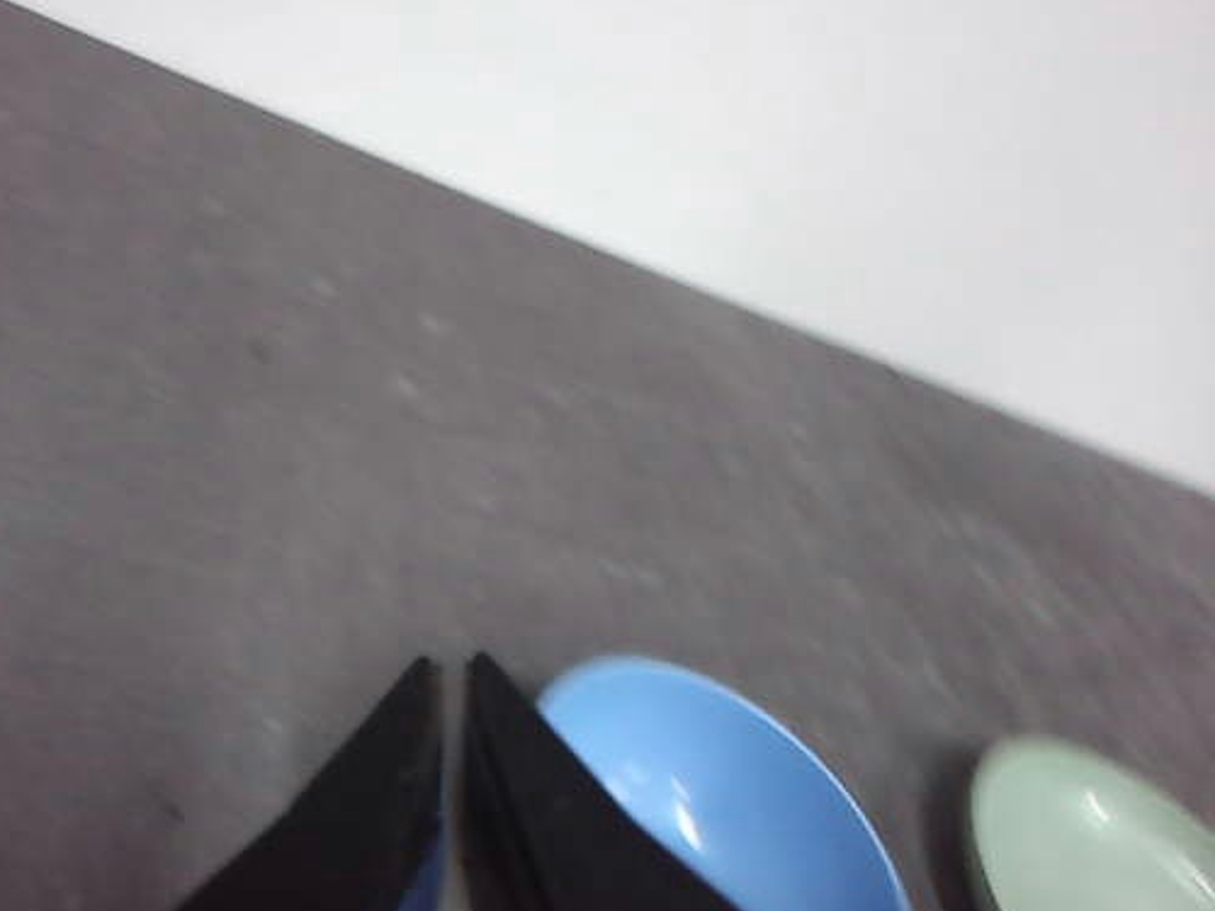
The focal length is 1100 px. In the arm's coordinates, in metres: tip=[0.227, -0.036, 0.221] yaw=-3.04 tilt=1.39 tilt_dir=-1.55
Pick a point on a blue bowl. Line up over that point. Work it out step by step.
Blue bowl: at (730, 824)
Spot straight below the gripper: below the image
Offset right in the image ~ 0.180 m
Offset up in the image ~ 0.164 m
Image right, in the arm's axes = (cos(yaw), sin(yaw)) = (cos(-3.04), sin(-3.04)) = (-0.995, -0.101)
Image up, in the arm's axes = (-sin(yaw), cos(yaw)) = (0.101, -0.995)
Move = offset right * image right + offset up * image up = 0.180 * (-0.995, -0.101) + 0.164 * (0.101, -0.995) = (-0.163, -0.181) m
New position = tip + move = (0.227, -0.036) + (-0.163, -0.181) = (0.064, -0.217) m
Distance to move = sqrt((-0.163)**2 + (-0.181)**2) = 0.244 m
Lined up to begin with (within 0.02 m)? 0.244 >= 0.02, so no
